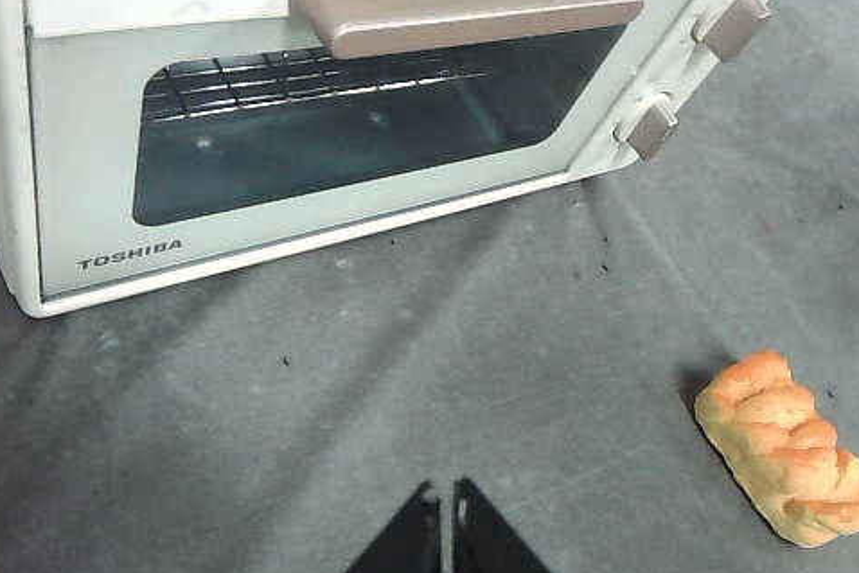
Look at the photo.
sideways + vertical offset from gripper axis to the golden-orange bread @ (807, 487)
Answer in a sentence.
The in-plane displacement between the gripper axis and the golden-orange bread @ (807, 487) amounts to 18.0 centimetres right and 15.6 centimetres down.
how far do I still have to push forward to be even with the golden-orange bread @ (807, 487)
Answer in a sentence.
Measured along the approach axis, the fingertips are short of the golden-orange bread @ (807, 487) by 23.9 centimetres.
